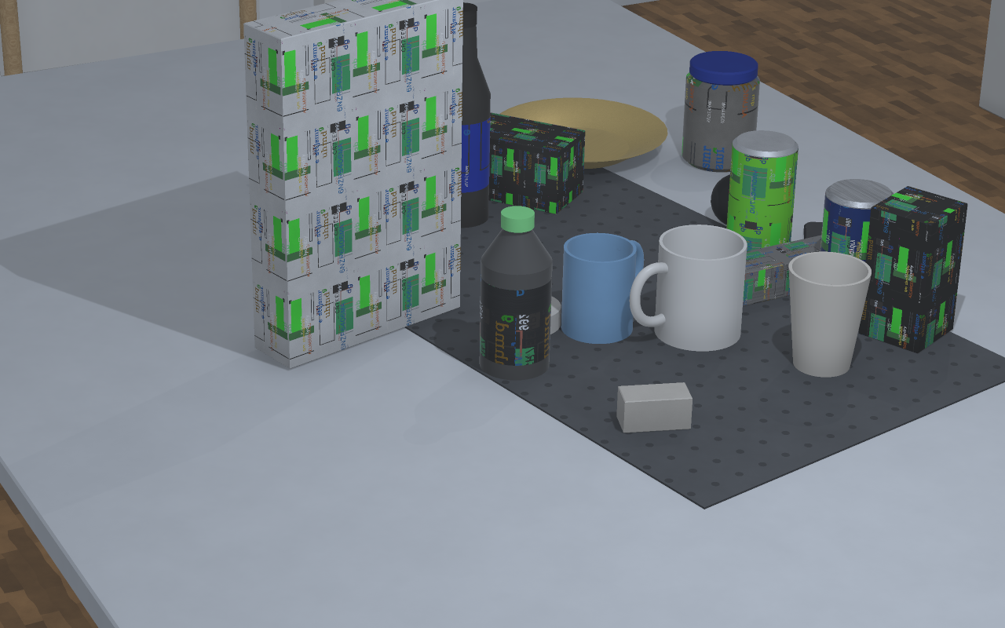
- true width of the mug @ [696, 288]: 0.1 meters
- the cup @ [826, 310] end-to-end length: 0.1 meters
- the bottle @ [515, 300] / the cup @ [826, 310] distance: 0.3 meters
